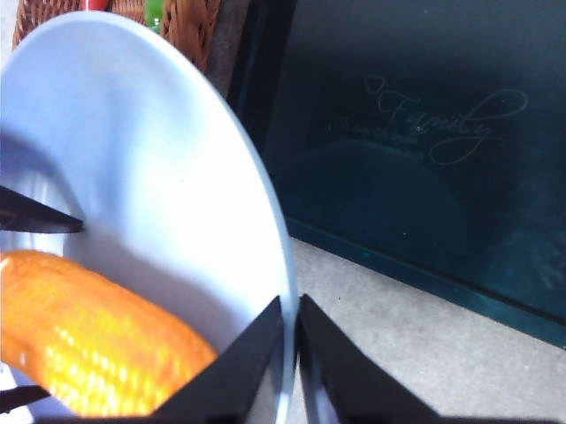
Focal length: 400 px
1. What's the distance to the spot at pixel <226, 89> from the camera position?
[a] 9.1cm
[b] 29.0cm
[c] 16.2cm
[b]
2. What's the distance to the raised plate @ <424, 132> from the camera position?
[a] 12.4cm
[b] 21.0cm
[b]
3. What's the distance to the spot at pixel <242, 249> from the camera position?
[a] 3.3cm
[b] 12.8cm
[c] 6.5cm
[b]
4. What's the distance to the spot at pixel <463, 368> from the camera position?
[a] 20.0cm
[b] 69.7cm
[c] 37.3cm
[a]
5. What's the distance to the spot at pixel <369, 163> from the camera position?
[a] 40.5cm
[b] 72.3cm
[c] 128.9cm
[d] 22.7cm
[d]
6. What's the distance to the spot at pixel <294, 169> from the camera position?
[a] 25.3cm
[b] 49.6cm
[a]
